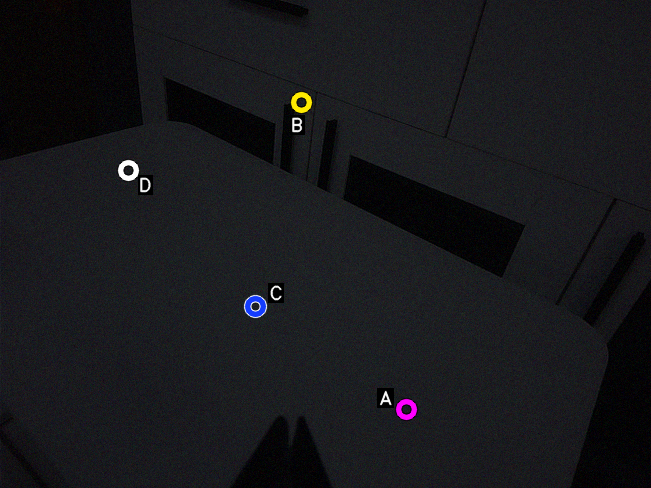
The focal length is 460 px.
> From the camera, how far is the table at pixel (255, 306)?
Estimated at 0.454 metres.
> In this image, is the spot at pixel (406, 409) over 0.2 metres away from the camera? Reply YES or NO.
YES
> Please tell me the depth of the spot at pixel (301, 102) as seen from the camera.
It's roughly 0.679 metres from the lens.
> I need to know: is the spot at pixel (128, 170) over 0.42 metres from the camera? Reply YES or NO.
YES
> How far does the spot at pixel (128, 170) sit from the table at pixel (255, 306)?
~0.315 metres
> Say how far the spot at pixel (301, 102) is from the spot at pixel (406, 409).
Around 0.465 metres.
